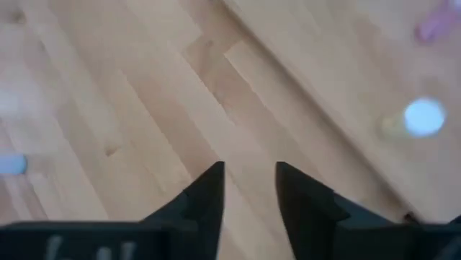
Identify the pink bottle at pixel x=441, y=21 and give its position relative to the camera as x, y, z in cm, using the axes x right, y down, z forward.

(20.0, -10.2, 22.1)

